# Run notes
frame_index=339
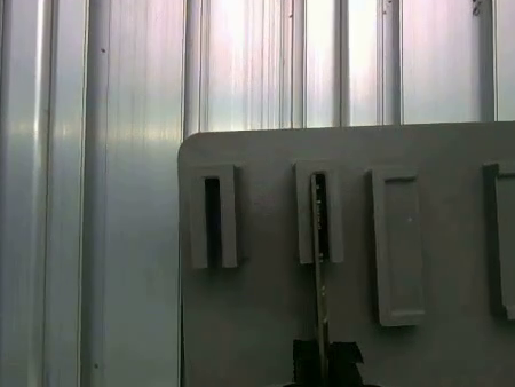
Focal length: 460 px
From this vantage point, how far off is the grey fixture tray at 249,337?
0.177 metres.
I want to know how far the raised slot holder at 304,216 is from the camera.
0.163 metres.
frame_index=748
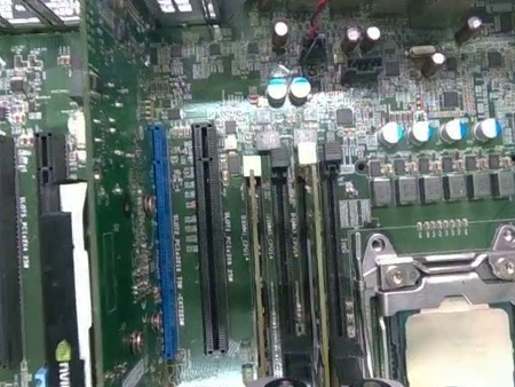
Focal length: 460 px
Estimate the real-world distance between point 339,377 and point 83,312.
0.069 metres.
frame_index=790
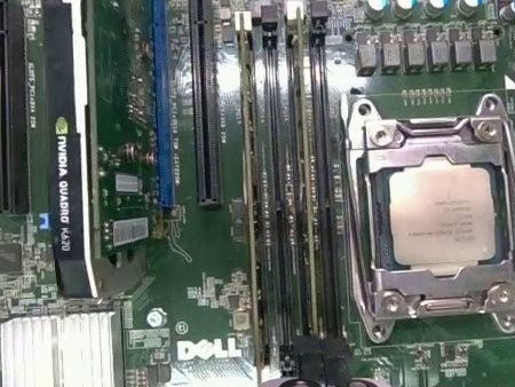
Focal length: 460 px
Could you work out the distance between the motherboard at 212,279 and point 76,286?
0.073 metres.
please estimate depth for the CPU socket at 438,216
0.182 metres.
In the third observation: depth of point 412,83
0.191 metres.
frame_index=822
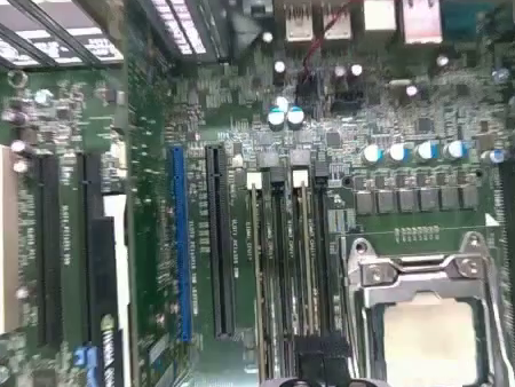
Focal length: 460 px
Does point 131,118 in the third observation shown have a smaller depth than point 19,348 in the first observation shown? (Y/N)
Y.
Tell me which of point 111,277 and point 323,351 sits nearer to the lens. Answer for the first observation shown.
Point 323,351.
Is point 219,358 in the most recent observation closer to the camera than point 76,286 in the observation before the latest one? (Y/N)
N.
